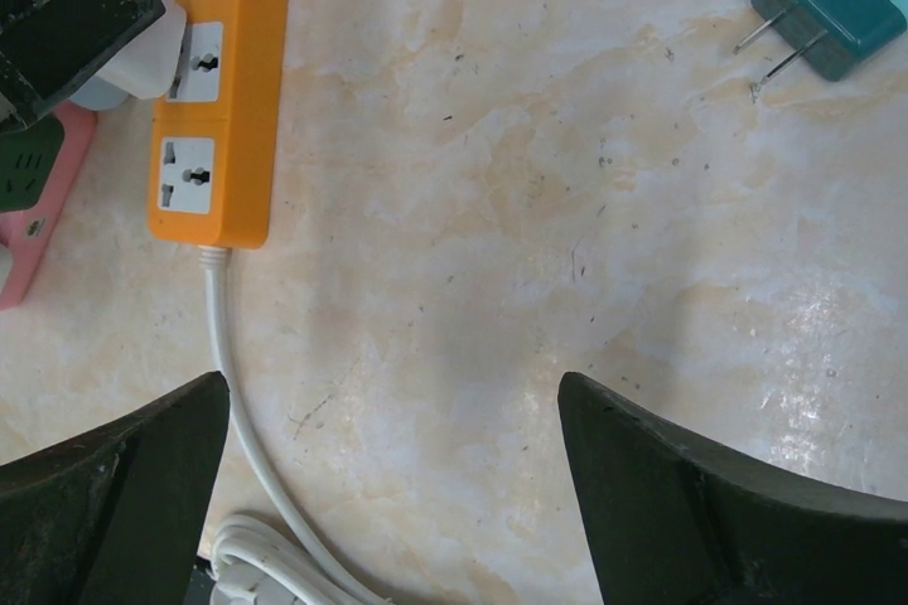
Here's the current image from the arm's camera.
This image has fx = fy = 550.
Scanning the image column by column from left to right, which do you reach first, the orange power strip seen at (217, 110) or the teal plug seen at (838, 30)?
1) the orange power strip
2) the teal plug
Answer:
1
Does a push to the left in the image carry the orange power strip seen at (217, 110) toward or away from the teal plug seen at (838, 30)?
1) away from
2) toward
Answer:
1
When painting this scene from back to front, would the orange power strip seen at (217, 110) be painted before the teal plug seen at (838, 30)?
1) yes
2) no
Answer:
1
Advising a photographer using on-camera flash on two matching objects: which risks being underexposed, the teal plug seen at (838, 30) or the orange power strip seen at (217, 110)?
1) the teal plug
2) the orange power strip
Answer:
2
